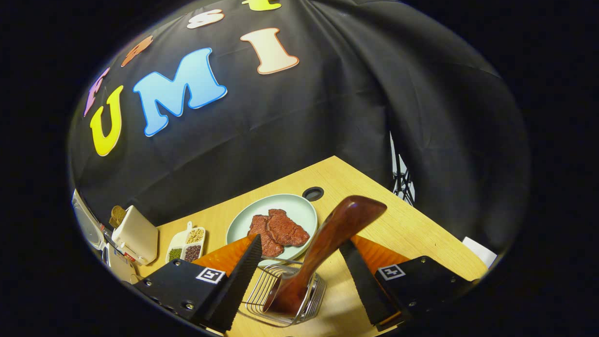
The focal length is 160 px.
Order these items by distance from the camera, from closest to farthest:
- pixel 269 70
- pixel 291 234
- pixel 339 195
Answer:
1. pixel 291 234
2. pixel 339 195
3. pixel 269 70

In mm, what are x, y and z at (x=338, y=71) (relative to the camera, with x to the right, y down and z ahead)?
(157, -448, 512)

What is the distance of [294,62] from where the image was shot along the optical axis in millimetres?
479

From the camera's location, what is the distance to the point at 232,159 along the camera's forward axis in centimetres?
53.5

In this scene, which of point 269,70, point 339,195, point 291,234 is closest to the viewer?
point 291,234

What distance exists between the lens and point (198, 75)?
15.19 inches

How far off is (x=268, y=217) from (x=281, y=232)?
65mm

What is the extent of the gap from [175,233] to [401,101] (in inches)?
35.46

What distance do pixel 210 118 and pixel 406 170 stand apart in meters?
0.82

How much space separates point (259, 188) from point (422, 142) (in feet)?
1.84

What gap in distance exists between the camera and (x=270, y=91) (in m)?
0.50

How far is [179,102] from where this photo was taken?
39.3 centimetres

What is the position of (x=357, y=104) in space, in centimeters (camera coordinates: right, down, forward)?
(22.4, -28.5, 53.6)

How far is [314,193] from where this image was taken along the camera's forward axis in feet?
1.24

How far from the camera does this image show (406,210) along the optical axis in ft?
0.80

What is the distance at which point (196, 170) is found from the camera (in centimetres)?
49.6

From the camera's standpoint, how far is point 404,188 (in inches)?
26.01

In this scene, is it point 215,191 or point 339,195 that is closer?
point 339,195

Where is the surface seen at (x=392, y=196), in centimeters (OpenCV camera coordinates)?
(19.7, 6.7, 28.6)

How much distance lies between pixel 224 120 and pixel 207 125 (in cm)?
6.8

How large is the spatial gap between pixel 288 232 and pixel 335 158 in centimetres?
33.2

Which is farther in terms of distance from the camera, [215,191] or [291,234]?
[215,191]

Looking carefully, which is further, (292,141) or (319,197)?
(292,141)
